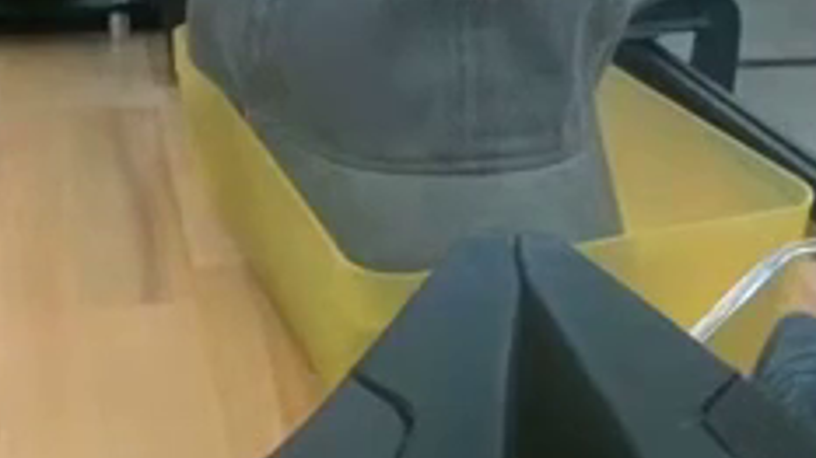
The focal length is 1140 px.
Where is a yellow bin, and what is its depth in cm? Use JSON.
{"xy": [705, 173], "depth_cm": 51.3}
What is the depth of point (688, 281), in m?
0.383
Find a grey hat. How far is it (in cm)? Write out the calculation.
Location: (400, 43)
Opposite edges: (231, 100), (595, 86)
Span in the image = sqrt((595 - 231)^2 + (100 - 86)^2) = 364 px
Physical span: about 14.4 cm
Distance = focal length * physical span / span in the image = 1140 * 14.4 / 364 = 45.1 cm
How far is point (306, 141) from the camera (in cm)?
43.5
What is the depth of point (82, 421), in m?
0.370
